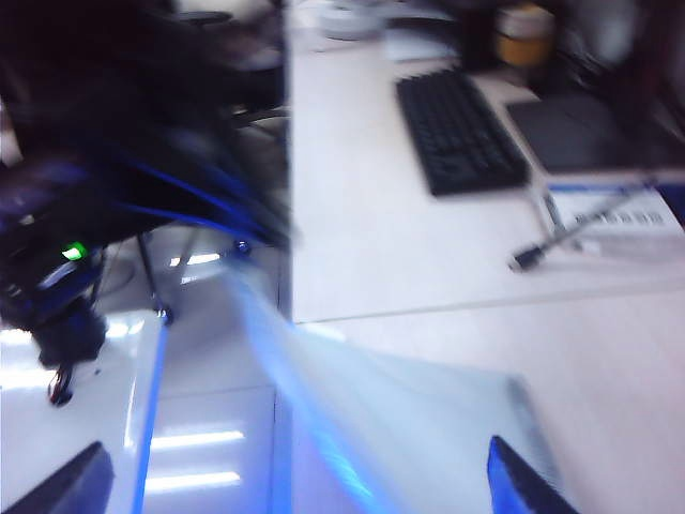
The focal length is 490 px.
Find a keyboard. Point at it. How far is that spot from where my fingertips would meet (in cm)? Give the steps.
Where the fingertips would meet: at (303, 445), depth: about 9.6 cm
Keyboard: at (467, 150), depth: about 69.8 cm
Ahead = object depth - fingertip depth = 69.8 - 9.6 = 60.2 cm
Right of the fingertips: about 17.9 cm
Down from the fingertips: about -18.7 cm
Distance = sqrt(ahead^2 + right^2 + down^2) = sqrt(60.2^2 + 17.9^2 + (-18.7)^2) = 65.5 cm
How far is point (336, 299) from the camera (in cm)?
54.1
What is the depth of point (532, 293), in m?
0.530
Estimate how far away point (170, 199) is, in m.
0.206
